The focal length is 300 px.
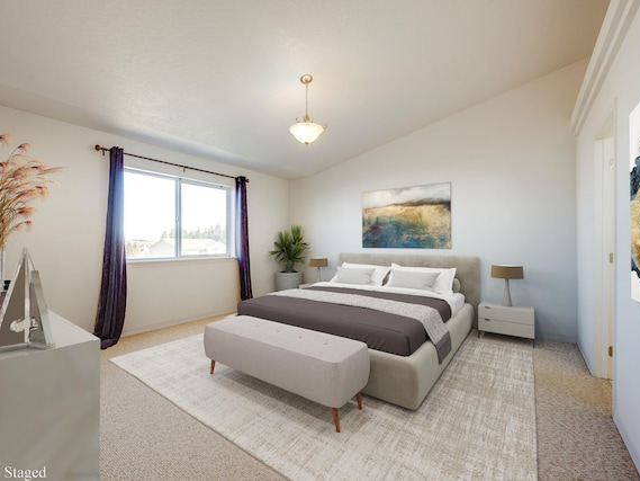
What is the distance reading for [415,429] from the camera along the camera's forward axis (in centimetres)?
204

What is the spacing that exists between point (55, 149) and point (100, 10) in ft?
6.22

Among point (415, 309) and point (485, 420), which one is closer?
point (485, 420)

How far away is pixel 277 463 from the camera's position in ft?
5.59

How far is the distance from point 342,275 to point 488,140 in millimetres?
2835

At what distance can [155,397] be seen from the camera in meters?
2.36

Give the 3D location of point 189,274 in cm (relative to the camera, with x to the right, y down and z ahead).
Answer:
(-207, 53, 457)

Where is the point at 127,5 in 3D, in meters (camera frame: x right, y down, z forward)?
(-1.40, -1.71, 2.09)

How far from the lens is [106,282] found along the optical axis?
3547mm

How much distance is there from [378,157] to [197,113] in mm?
3057

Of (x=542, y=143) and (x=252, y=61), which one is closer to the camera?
(x=252, y=61)

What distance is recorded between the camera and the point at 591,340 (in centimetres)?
301

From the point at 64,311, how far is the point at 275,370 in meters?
2.84

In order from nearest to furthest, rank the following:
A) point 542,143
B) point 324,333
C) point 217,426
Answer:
point 217,426 → point 324,333 → point 542,143

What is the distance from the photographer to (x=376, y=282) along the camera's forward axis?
4.60 metres

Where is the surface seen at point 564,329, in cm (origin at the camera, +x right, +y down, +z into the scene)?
(301, 111, 386)

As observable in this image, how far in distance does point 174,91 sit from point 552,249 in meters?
4.82

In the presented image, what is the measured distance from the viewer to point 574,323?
3.82m

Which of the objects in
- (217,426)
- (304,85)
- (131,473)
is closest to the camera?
(131,473)

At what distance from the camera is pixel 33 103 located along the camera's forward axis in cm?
284

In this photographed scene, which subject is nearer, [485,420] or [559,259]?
[485,420]

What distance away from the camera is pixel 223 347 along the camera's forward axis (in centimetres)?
258

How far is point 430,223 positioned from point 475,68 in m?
2.08
